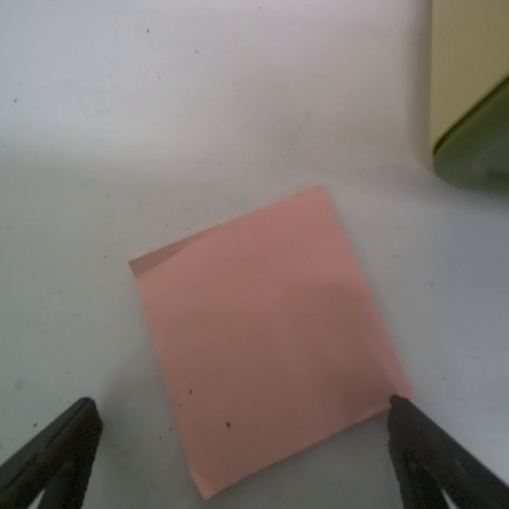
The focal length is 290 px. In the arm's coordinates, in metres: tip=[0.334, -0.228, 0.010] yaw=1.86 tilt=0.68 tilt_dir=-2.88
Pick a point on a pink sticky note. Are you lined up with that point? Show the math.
Pink sticky note: at (281, 366)
Spot straight below the gripper: (250, 410)
Offset right in the image ~ 0.010 m
Offset up in the image ~ 0.014 m
Image right, in the arm's axes = (cos(yaw), sin(yaw)) = (cos(1.86), sin(1.86)) = (-0.285, 0.958)
Image up, in the arm's axes = (-sin(yaw), cos(yaw)) = (-0.958, -0.285)
Move = offset right * image right + offset up * image up = 0.010 * (-0.285, 0.958) + 0.014 * (-0.958, -0.285) = (-0.016, 0.006) m
Target = tip + move = (0.334, -0.228) + (-0.016, 0.006) = (0.318, -0.222) m
Length of the move = sqrt((-0.016)**2 + 0.006**2) = 0.017 m
Lined up (within 0.02 m)? 0.017 < 0.02, so yes
